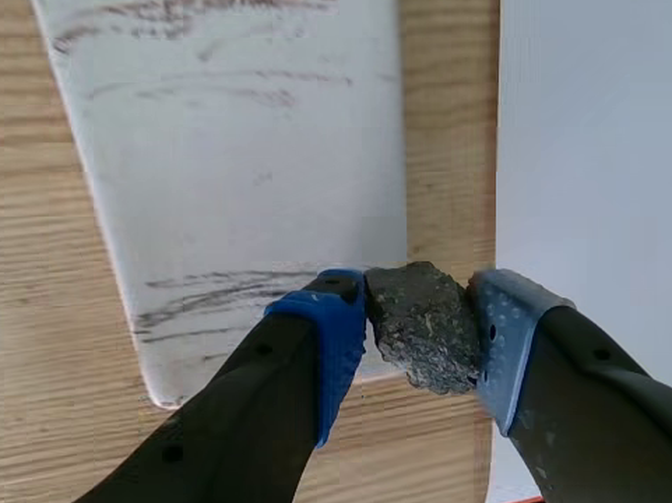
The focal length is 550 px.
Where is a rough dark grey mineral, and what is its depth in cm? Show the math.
Pixel: (419, 310)
Opposite edges: (413, 263), (432, 390)
Span in pixels = √((432 − 413)² + (390 − 263)²) = 128 px
True span ≈ 2.9 cm
Depth = focal length × true span / span in pixels = 550 × 2.9 / 128 = 12.5 cm
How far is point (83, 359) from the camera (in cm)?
12.7
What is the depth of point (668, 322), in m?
0.158
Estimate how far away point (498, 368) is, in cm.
12.1
